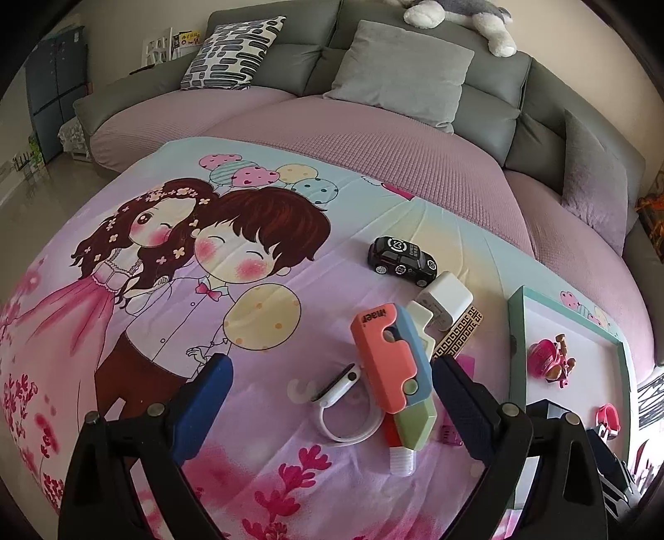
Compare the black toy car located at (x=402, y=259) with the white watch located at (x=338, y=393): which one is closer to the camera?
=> The white watch is the nearer one.
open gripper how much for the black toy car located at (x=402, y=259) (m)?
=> 0.034 m wide.
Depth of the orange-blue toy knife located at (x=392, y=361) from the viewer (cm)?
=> Looks like 15.2 cm.
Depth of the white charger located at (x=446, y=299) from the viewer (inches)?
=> Looks like 8.3 in.
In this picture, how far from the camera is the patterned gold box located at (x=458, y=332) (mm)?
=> 205 mm from the camera.
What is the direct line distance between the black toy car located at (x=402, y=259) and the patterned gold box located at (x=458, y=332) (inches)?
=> ~3.4 in
